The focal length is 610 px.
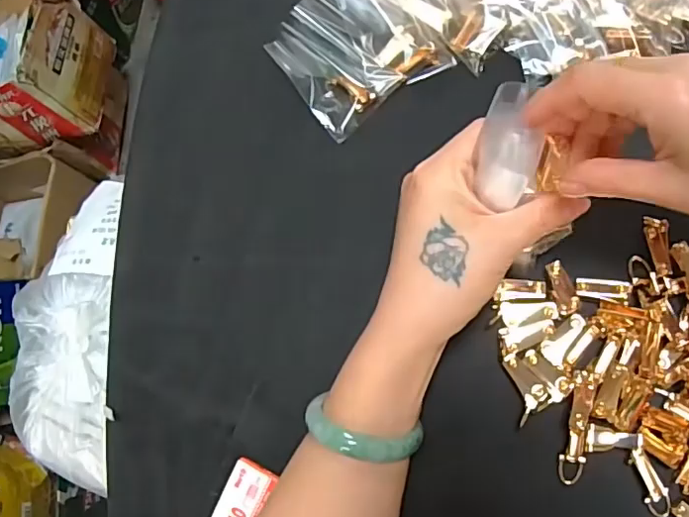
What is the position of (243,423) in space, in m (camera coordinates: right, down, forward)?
(-0.062, 0.096, 0.351)

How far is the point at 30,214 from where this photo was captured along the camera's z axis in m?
1.26

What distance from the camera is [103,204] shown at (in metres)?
0.48

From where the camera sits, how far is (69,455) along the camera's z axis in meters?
0.43

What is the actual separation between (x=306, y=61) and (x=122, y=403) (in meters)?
0.25

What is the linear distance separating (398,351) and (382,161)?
5.59 inches

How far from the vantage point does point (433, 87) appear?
1.265 ft

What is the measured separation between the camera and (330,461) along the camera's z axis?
0.28 metres

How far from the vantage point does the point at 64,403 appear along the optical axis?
426 millimetres

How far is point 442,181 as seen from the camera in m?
0.28

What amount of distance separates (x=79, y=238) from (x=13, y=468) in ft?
2.11

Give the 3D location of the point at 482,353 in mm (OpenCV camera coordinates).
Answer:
(75, 51, 325)

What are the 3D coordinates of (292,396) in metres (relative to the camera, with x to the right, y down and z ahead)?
(-0.031, 0.080, 0.350)

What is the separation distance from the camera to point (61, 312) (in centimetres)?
41.8

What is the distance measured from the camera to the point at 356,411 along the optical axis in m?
0.28
